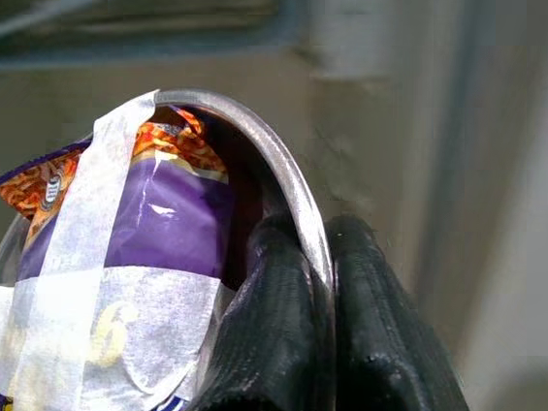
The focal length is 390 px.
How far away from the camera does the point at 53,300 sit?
109 mm

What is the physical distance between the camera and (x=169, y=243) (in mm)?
108

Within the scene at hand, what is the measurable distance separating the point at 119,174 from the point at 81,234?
20mm

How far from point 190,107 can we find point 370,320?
0.297 ft

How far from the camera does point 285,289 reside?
6.5 centimetres

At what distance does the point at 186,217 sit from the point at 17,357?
62 millimetres

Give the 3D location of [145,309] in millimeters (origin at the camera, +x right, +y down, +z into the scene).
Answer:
(-33, 27, 103)

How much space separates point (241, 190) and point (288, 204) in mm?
35

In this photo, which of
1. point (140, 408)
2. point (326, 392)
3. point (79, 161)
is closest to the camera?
point (326, 392)

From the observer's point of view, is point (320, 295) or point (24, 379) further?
point (24, 379)

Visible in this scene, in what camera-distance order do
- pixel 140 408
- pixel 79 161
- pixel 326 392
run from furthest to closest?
pixel 79 161
pixel 140 408
pixel 326 392

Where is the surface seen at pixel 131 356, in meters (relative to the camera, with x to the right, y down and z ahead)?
(-0.036, 0.038, 0.098)

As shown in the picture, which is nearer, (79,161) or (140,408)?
(140,408)

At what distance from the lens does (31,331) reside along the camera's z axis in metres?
0.11

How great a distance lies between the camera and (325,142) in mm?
374

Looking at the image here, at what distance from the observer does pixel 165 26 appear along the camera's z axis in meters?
0.31

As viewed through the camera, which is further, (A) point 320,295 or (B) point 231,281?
(B) point 231,281

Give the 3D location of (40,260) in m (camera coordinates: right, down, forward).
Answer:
(-0.071, 0.017, 0.121)

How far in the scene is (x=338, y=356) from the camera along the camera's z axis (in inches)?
2.49

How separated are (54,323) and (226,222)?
5.3cm

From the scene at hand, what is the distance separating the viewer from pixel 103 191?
0.384 feet

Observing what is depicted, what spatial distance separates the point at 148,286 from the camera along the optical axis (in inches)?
4.09
